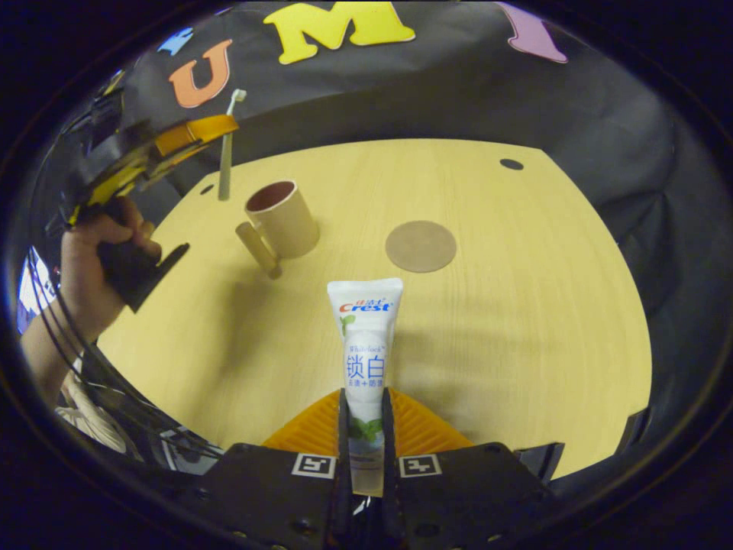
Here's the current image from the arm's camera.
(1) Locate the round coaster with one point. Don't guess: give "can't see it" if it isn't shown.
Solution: (421, 246)
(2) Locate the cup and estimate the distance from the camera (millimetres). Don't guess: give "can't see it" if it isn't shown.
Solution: (282, 217), 266 mm
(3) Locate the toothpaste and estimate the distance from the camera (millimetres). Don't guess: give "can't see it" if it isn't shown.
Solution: (365, 328), 126 mm
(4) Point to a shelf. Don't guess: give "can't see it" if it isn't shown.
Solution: can't see it
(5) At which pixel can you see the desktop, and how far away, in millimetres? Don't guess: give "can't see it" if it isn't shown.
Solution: (530, 305), 225 mm
